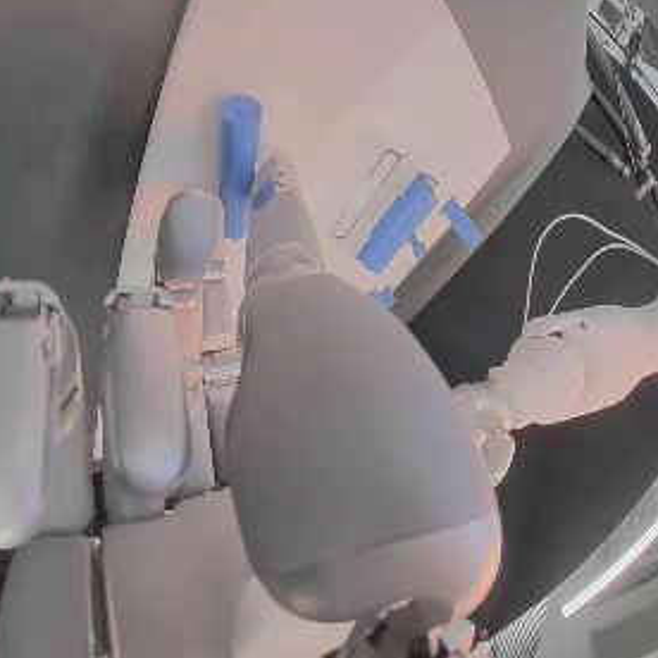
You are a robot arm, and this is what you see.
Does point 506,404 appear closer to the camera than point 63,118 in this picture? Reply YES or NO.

NO

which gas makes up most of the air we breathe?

nitrogen

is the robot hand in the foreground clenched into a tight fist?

no, its fingers are stretched out over toward the table.

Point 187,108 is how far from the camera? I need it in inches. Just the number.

3.4

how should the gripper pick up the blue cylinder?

close the fingers gently around its sides so it doesn't roll or slip away.

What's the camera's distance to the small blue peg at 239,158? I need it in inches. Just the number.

4.1

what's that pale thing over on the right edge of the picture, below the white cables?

it looks like another robot arm with a hand on the end.

